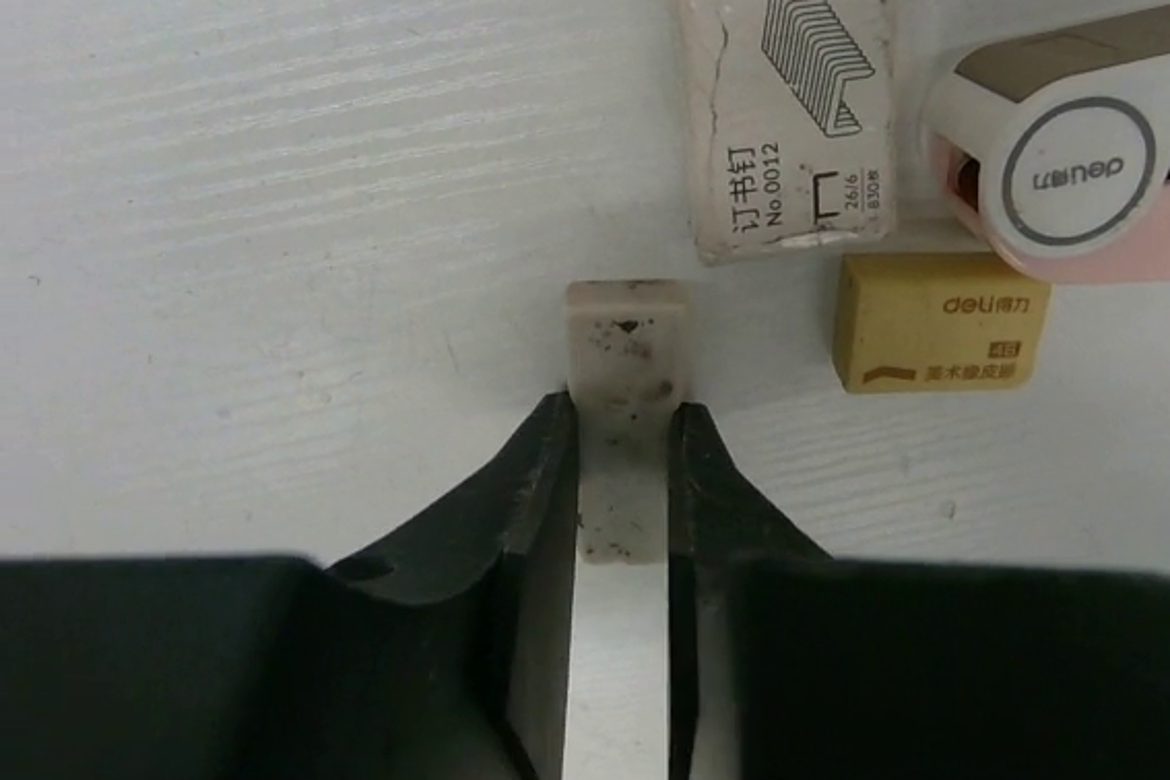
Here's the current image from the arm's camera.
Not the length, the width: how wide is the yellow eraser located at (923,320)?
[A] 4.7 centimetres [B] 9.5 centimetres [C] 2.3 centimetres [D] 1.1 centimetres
[C]
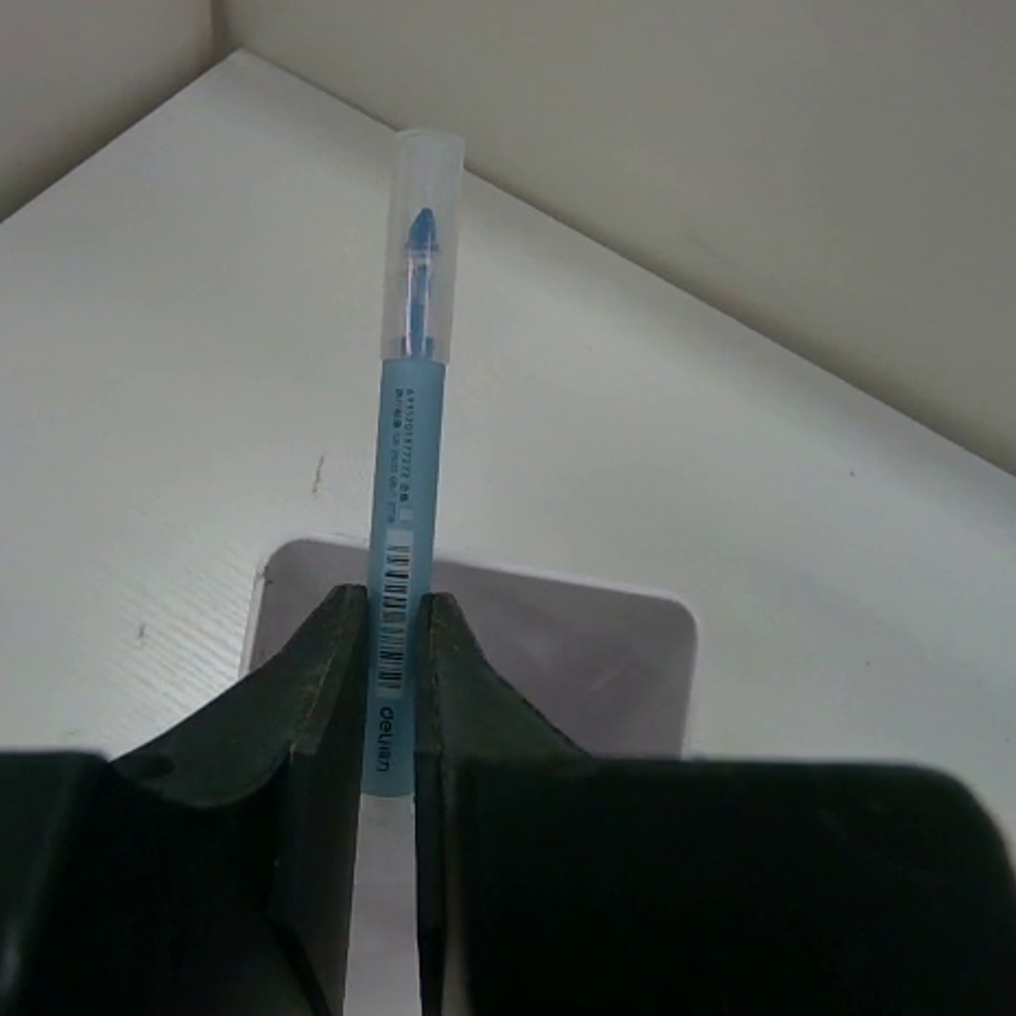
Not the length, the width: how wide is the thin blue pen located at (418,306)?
1.0 centimetres
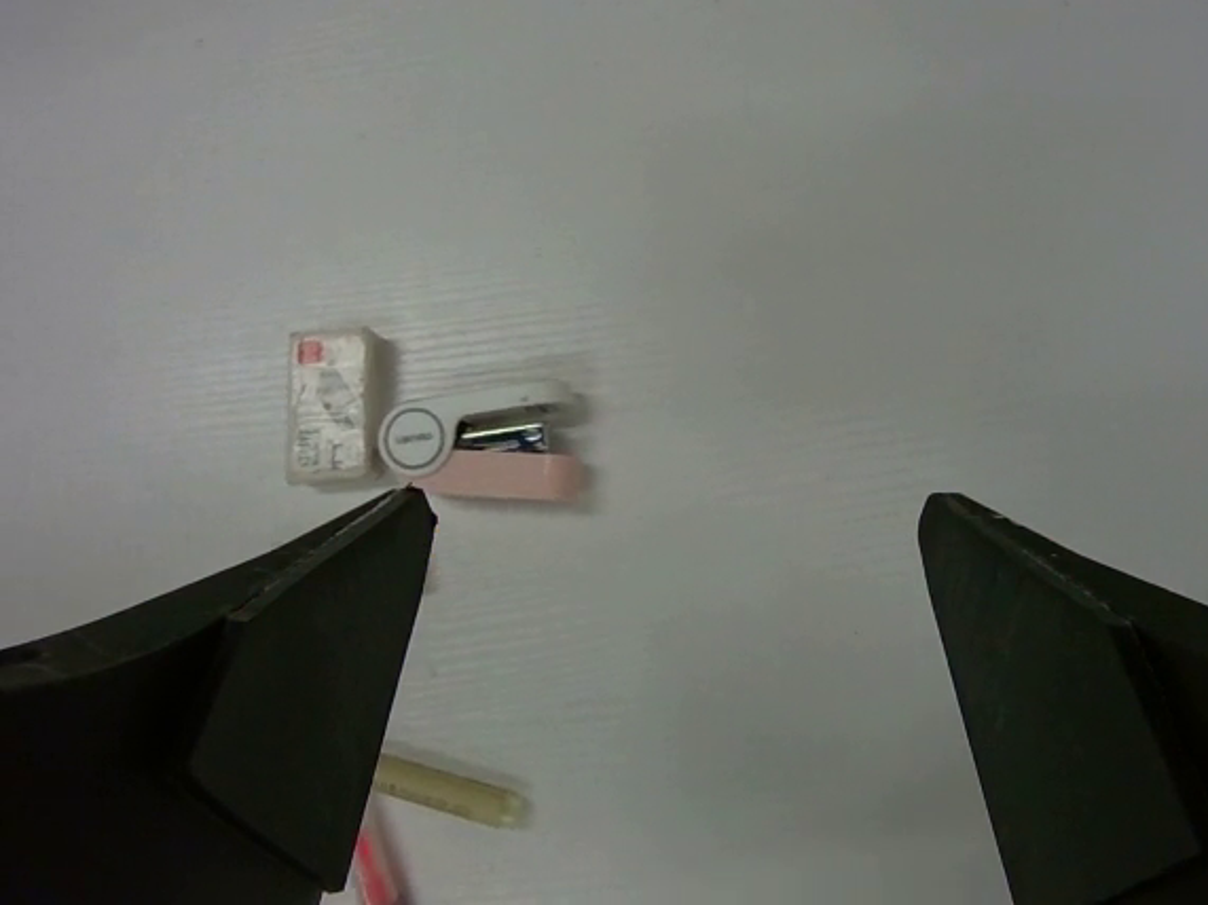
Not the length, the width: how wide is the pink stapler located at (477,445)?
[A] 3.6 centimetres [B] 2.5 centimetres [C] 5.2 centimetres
[A]
